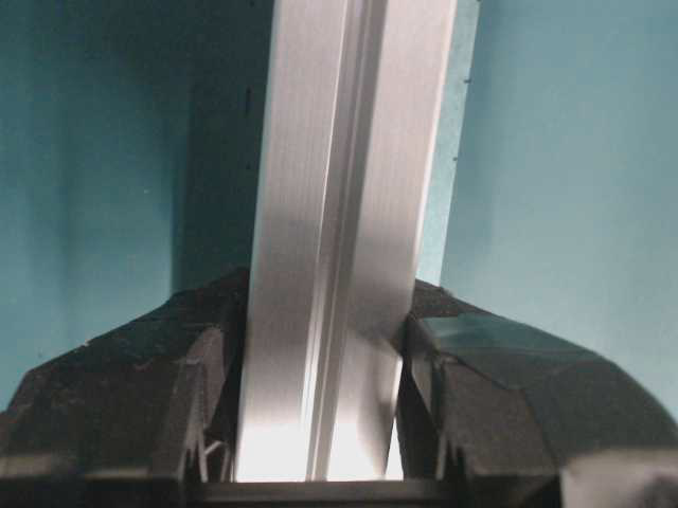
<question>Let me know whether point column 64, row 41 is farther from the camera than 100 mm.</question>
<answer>Yep.</answer>
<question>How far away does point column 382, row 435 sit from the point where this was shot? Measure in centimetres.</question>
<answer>It's roughly 12.7 cm from the lens.</answer>
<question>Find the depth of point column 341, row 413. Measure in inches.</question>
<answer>4.9 in or so.</answer>
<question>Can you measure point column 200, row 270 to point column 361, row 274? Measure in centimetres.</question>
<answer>Estimated: 7.9 cm.</answer>
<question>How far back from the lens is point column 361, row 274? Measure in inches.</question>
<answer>4.7 in.</answer>
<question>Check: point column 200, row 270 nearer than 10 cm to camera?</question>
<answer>Nope.</answer>
